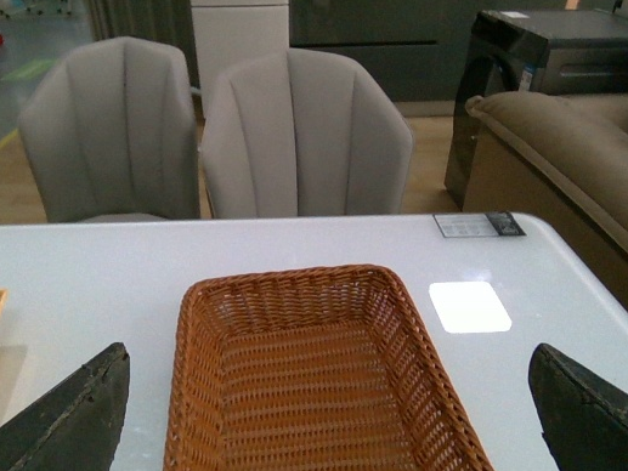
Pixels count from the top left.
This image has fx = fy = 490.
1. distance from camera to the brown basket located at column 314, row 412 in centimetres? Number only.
47
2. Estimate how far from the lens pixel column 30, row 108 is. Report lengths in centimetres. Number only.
114
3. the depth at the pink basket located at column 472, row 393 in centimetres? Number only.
no pink basket visible
